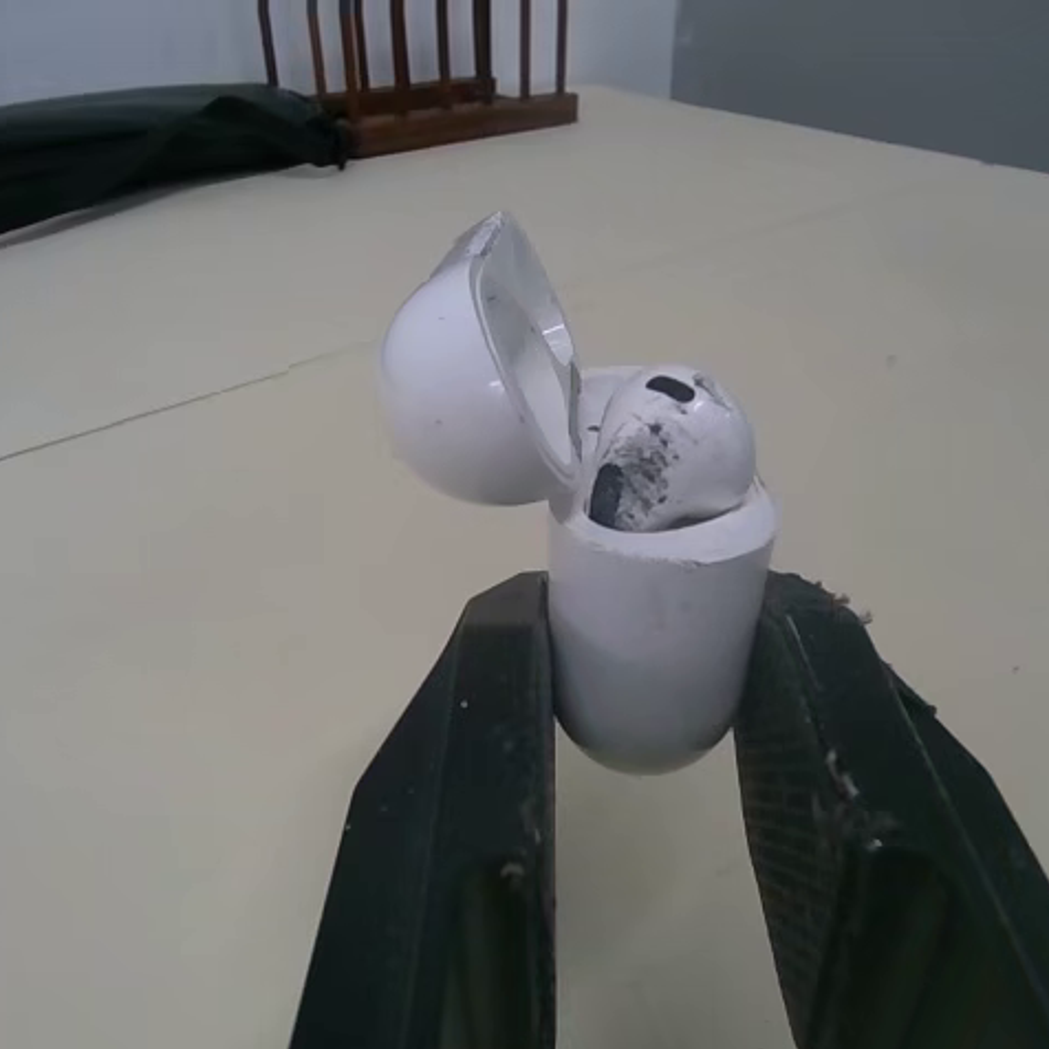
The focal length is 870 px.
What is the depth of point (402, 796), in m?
0.06
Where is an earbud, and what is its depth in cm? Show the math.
Pixel: (675, 450)
Edges: (660, 530), (695, 371)
Span in pixels = sqrt((695 - 660)^2 + (530 - 371)^2) = 163 px
True span: about 1.4 cm
Distance = focal length * true span / span in pixels = 870 * 1.4 / 163 = 7.5 cm
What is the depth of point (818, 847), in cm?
6.5
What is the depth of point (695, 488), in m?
0.07
